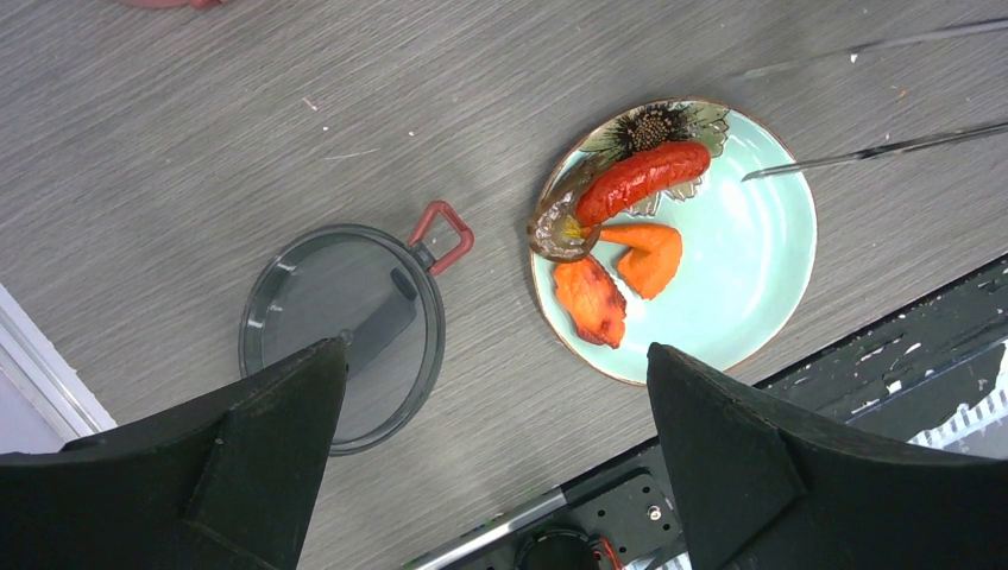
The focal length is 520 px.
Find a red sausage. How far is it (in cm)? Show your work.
Pixel: (662, 166)
Endpoints: (575, 208), (704, 147)
Size in pixels = sqrt((704 - 575)^2 + (208 - 147)^2) = 143 px
True size ≈ 9.0 cm
Distance = focal length * true size / size in pixels = 520 * 9.0 / 143 = 32.7 cm
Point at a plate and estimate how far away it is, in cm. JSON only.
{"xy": [725, 305], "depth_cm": 37.5}
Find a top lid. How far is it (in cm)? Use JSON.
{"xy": [347, 287], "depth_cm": 35.8}
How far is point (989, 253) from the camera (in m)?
0.389
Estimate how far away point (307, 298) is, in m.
0.359
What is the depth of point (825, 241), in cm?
37.8
